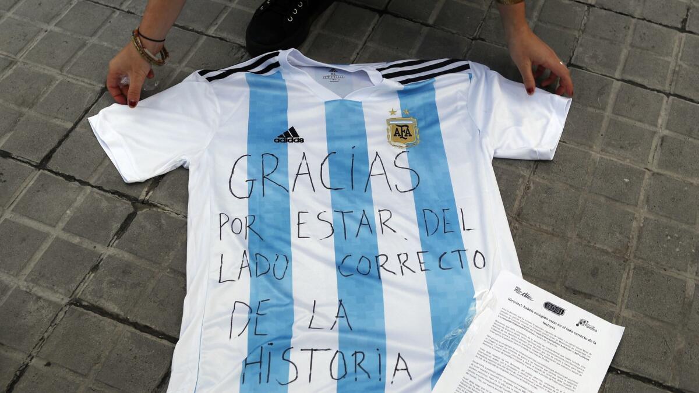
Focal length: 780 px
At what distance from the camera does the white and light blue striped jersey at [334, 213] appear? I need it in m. The camera is separated from the white and light blue striped jersey at [334, 213] by 1.27 metres.
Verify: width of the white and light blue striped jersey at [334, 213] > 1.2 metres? no
